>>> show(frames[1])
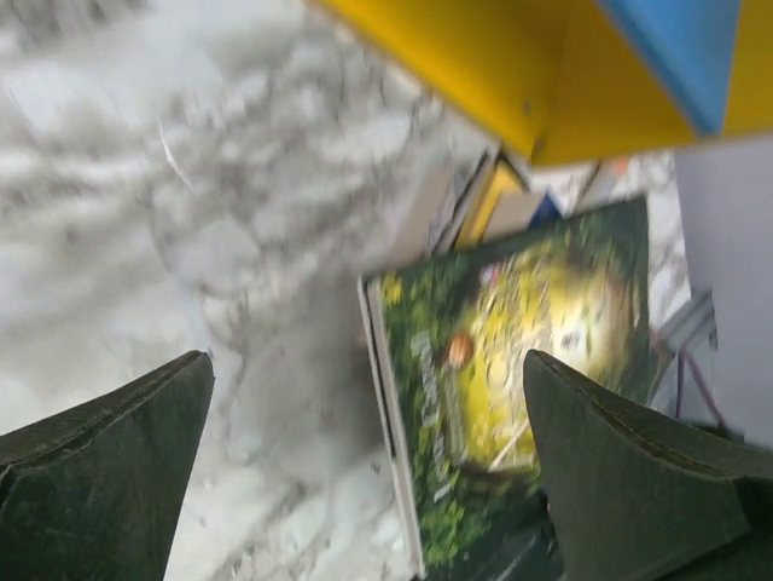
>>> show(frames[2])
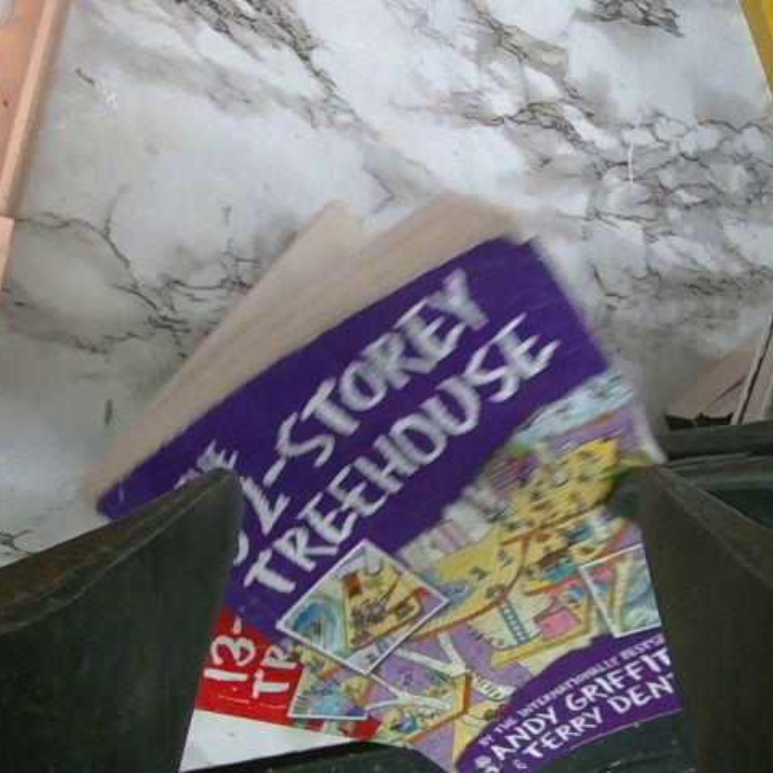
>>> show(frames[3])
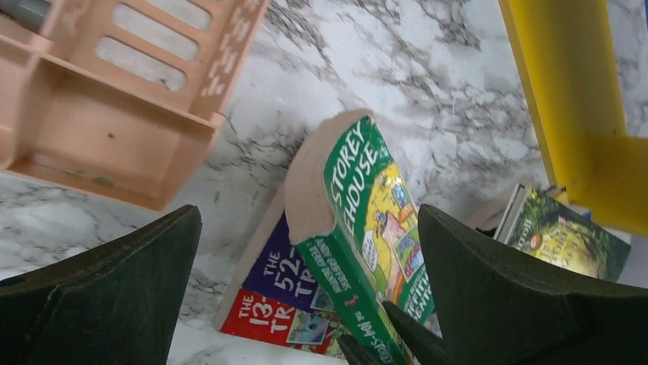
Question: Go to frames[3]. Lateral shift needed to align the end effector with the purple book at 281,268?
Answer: Left by 2.6 cm.

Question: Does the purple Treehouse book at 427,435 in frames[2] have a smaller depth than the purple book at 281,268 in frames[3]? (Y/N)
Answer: Y.

